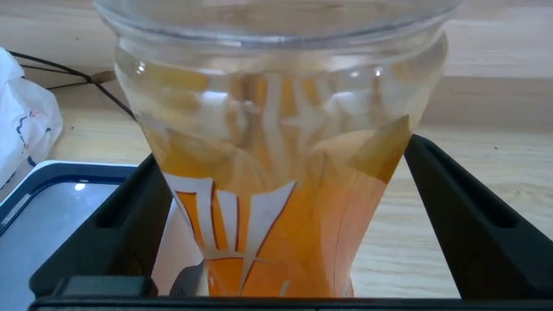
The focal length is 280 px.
1. Taking depth into account, what's the distance between pixel (x=34, y=52) and pixel (x=545, y=150)? Tell me briefly.
Between pixel (x=34, y=52) and pixel (x=545, y=150), the distance is 27.9 inches.
2. So how far is pixel (x=500, y=52) from pixel (x=538, y=196)? Tell me briefly.
As the crow flies, pixel (x=500, y=52) to pixel (x=538, y=196) is 9.1 inches.
3. Say the depth of pixel (x=368, y=294). Tell me briefly.
From the viewpoint of this photo, pixel (x=368, y=294) is 6.7 inches away.
4. From where the camera stands, is pixel (x=500, y=52) or pixel (x=81, y=276) closer? Tell me briefly.
In the depth comparison of pixel (x=500, y=52) and pixel (x=81, y=276), the closer one is pixel (x=81, y=276).
5. Compare the depth of pixel (x=34, y=52) and pixel (x=538, y=196); which is closer to the camera? Tell me briefly.
Depth-wise, of pixel (x=34, y=52) and pixel (x=538, y=196), the nearer is pixel (x=538, y=196).
6. How far from the camera would you say pixel (x=543, y=165) is? Tell me briefly.
Pixel (x=543, y=165) is at a depth of 9.9 inches.
